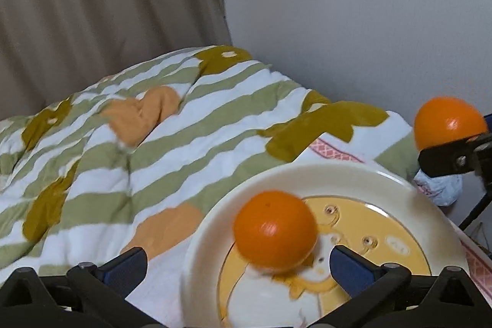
> is the large orange at (x=276, y=227) thinner than 3 in across
Answer yes or no.
yes
> Which has more distance from the camera: the cream plate or the large orange at (x=276, y=227)?
cream plate
